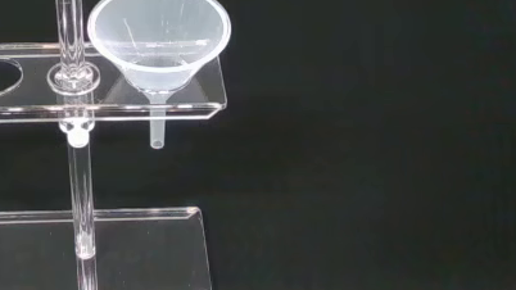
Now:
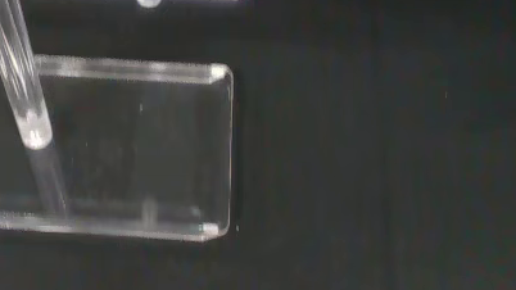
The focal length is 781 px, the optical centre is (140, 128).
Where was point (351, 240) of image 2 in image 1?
out of view
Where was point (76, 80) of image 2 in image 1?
[107, 222]
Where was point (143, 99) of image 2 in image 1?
[149, 229]
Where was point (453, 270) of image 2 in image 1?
out of view
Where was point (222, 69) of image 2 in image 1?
[194, 209]
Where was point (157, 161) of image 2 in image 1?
[161, 262]
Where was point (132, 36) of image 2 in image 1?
[136, 196]
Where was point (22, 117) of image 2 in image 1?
[79, 233]
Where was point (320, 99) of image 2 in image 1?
[257, 221]
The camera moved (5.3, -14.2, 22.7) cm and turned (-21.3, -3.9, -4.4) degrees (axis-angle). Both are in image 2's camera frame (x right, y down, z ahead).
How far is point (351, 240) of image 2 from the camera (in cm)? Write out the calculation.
In image 1: out of view, so can't triangulate
Depth by eye ≈ 37.5 cm
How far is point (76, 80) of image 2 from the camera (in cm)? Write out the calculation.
In image 1: (107, 222)
Lens distortion: small
Corrected for the turn = (107, 222) rotated by (21.3, 3.9, 4.4) degrees = (165, -74)
Parallax in y = -74 - 80 = -154 px
Pixels from centre = -74 - 128 = -202 px
Depth = (focal length · move down - pixels from centre · move ahead) / parallax = (781 · (-14.2) - (-202) · 22.7) / (-154) = (-11090.2 - (-4585.4)) / (-154) = -6504.8 / (-154) = 42.2 cm
